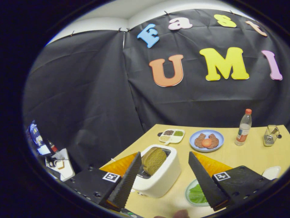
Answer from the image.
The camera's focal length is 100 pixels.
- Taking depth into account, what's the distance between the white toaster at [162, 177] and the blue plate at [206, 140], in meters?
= 0.387
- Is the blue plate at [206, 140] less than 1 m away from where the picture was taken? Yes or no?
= Yes
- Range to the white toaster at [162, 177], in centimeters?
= 20.0
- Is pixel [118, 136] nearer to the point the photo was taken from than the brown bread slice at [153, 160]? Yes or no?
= No
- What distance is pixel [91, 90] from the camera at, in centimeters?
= 78.9
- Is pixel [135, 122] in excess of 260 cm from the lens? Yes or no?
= No
